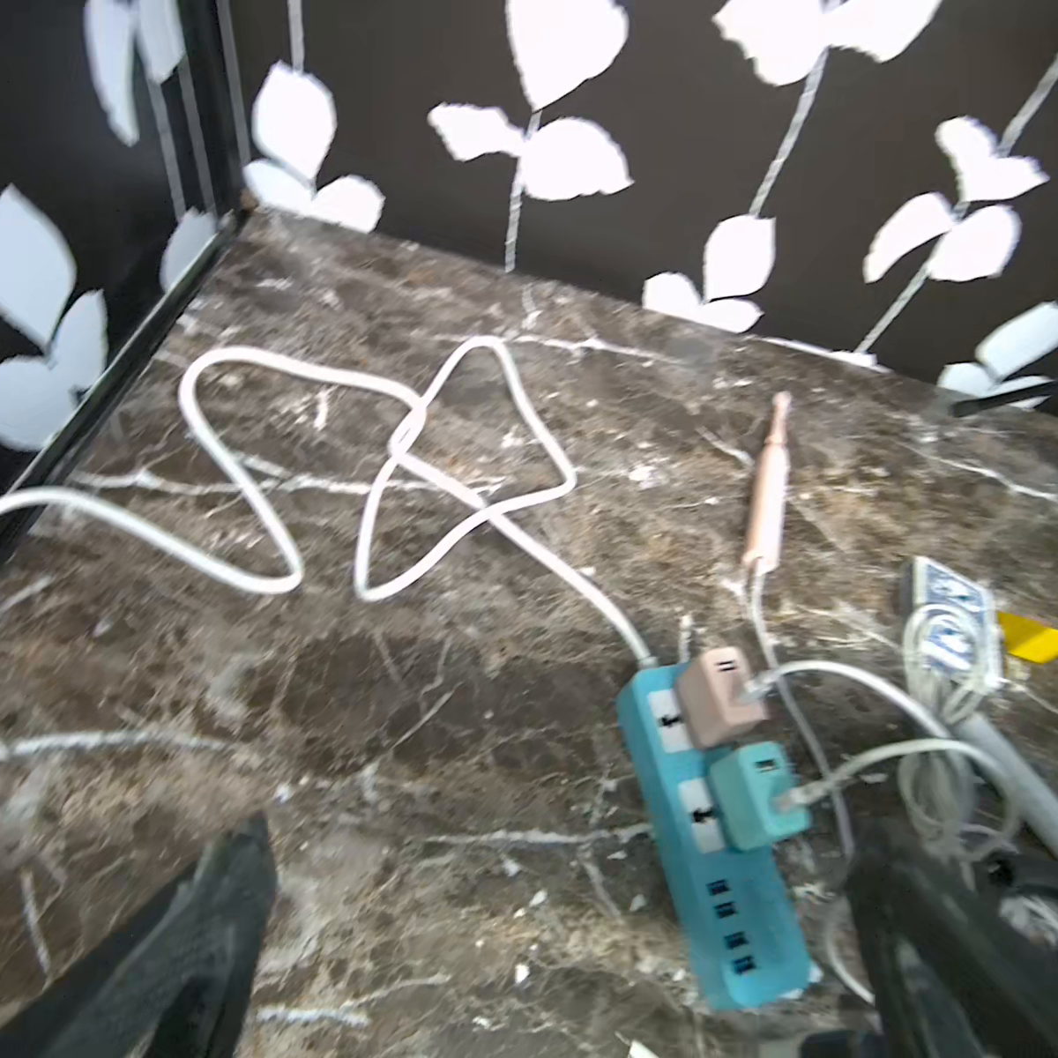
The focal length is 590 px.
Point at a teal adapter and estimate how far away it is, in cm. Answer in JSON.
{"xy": [763, 796], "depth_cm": 28.9}
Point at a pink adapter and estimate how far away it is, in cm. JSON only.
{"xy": [723, 696], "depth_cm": 31.5}
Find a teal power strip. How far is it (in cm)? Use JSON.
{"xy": [727, 914], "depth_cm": 29.8}
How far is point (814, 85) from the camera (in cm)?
53.4
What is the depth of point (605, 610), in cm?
41.3
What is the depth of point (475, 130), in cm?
57.3
